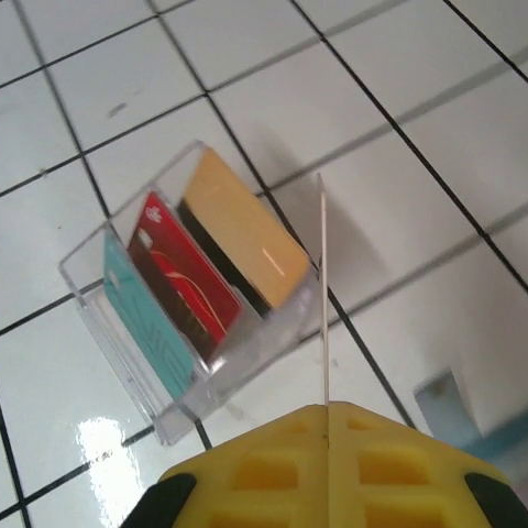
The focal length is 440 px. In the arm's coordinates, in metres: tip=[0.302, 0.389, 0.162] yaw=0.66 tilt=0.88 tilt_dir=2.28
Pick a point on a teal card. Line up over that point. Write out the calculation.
Teal card: pixel (156, 336)
Spot straight below the gripper: (343, 448)
Offset right in the image ≈ -0.094 m
Offset up in the image ≈ 0.054 m
Image right, in the arm's axes = (cos(yaw), sin(yaw)) = (cos(0.66), sin(0.66)) = (0.790, 0.613)
Image up, in the arm's axes = (-sin(yaw), cos(yaw)) = (-0.613, 0.790)
Move = offset right · image right + offset up · image up = -0.094 · (0.790, 0.613) + 0.054 · (-0.613, 0.790) = (-0.107, -0.015) m
Target = tip + move = (0.302, 0.389) + (-0.107, -0.015) = (0.195, 0.374) m
Distance to move = √((-0.107)² + (-0.015)²) = 0.108 m
Already lined up (within 0.02 m)? 0.108 ≥ 0.02, so no
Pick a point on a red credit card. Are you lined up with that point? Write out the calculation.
Red credit card: pixel (178, 257)
Spot straight below the gripper: (343, 448)
Offset right in the image ≈ -0.080 m
Offset up in the image ≈ 0.089 m
Image right, in the arm's axes = (cos(yaw), sin(yaw)) = (cos(0.66), sin(0.66)) = (0.790, 0.613)
Image up, in the arm's axes = (-sin(yaw), cos(yaw)) = (-0.613, 0.790)
Move = offset right · image right + offset up · image up = -0.080 · (0.790, 0.613) + 0.089 · (-0.613, 0.790) = (-0.118, 0.021) m
Target = tip + move = (0.302, 0.389) + (-0.118, 0.021) = (0.184, 0.410) m
Distance to move = √((-0.118)² + 0.021²) = 0.120 m
Lined up (within 0.02 m)? 0.120 ≥ 0.02, so no
